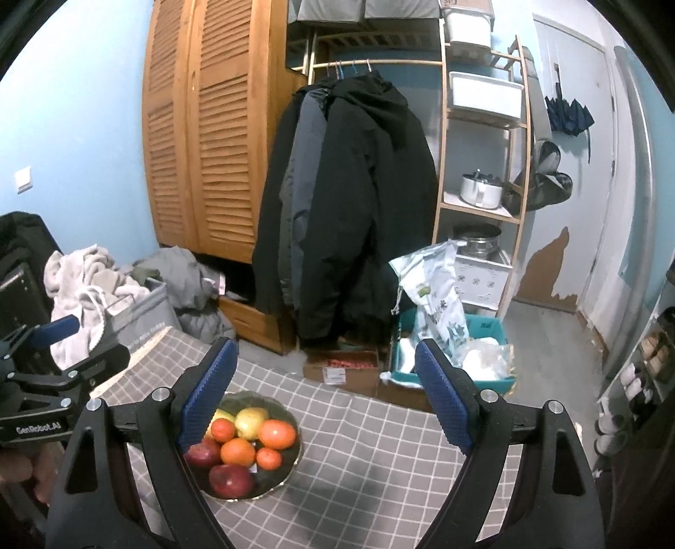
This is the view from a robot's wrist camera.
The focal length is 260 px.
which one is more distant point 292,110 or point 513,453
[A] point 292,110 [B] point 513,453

A

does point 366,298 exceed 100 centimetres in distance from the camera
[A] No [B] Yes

A

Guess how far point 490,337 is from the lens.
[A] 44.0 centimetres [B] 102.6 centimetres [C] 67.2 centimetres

C

